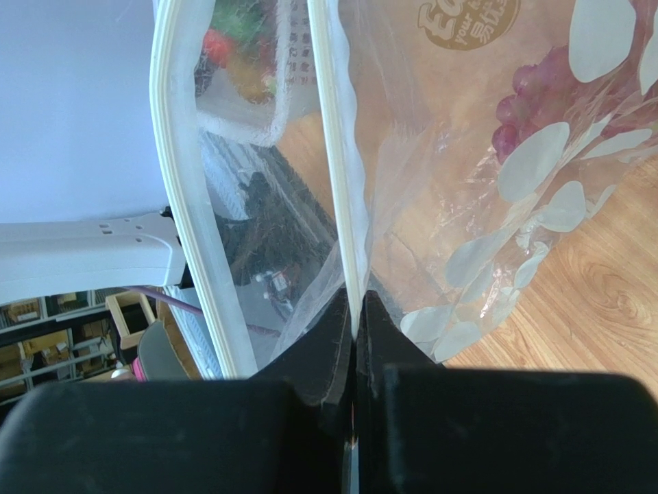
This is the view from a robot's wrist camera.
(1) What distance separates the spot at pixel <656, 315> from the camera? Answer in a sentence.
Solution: Measured from the camera, the spot at pixel <656, 315> is 25.0cm away.
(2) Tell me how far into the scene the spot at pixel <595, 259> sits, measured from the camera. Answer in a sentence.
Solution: Seen from the camera, the spot at pixel <595, 259> lies at a depth of 27.2cm.
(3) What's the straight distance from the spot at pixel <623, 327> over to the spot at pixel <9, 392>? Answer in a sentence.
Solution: The distance of the spot at pixel <623, 327> from the spot at pixel <9, 392> is about 535.4cm.
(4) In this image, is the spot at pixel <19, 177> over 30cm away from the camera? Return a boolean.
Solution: True
